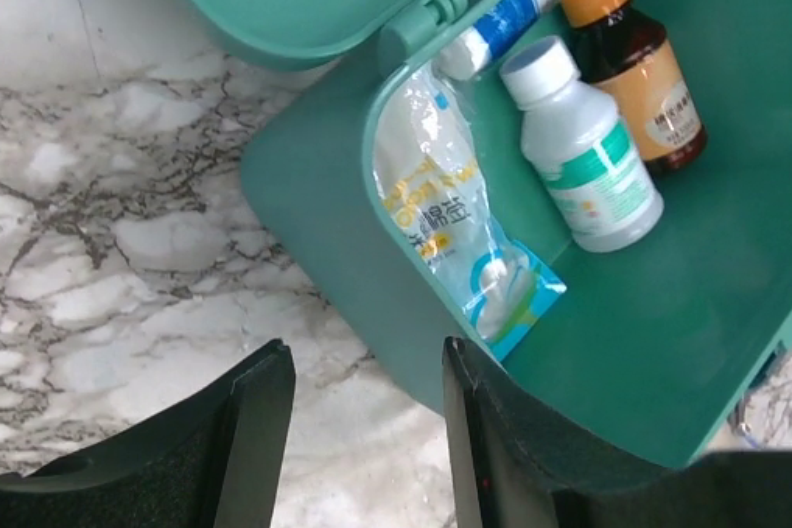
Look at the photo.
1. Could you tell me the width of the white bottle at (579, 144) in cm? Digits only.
4.2
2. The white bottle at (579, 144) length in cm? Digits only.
10.3
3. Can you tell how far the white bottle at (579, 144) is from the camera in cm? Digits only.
26.6
